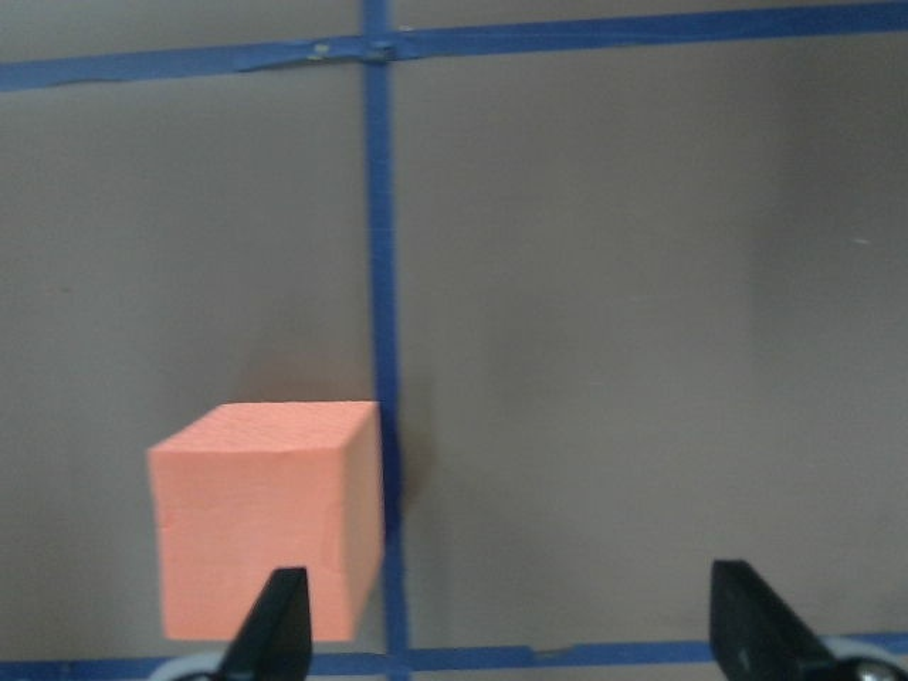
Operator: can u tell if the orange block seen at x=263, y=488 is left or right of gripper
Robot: left
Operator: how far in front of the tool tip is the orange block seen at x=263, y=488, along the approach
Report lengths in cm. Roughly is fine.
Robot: 6
